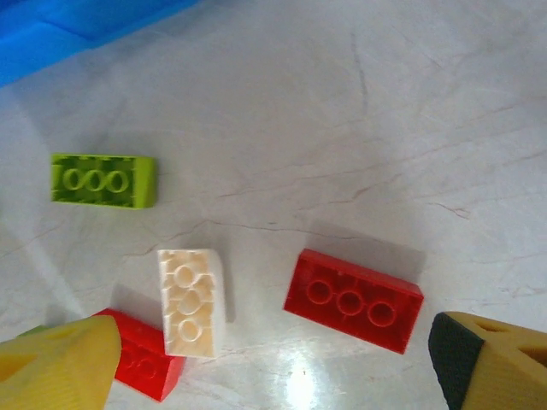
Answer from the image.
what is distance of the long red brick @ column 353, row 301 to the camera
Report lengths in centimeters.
17.4 centimeters
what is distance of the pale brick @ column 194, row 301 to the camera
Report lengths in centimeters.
19.5 centimeters
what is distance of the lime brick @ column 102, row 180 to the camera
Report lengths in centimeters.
20.4 centimeters
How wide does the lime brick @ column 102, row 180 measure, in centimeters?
3.1 centimeters
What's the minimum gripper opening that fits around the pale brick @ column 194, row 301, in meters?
0.037 meters
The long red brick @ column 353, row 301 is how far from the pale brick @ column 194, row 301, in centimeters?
9.0 centimeters
